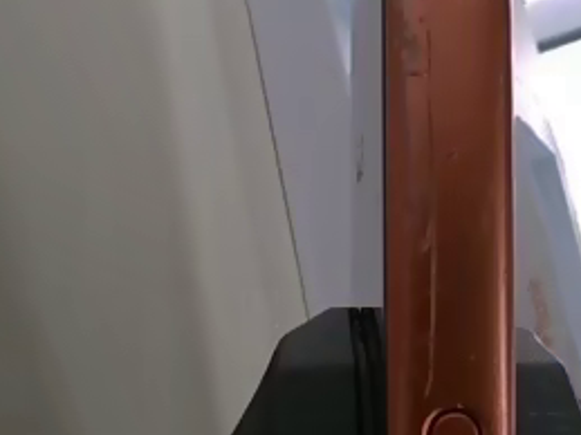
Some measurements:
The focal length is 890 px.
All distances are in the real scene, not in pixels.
What is the Euclidean distance between the point at (548, 366) and the point at (39, 122)?
10.1 centimetres
What is the Euclidean distance between the point at (200, 122) and the point at (306, 288)?
5.2 centimetres
What is the Euclidean distance between the point at (420, 178) and the point at (501, 398)?
1.6 centimetres
camera to the point at (113, 36) distance pls
17.8 centimetres
Has the point at (420, 178) got more than 10 centimetres of space between it and the camera? (yes/no)
no
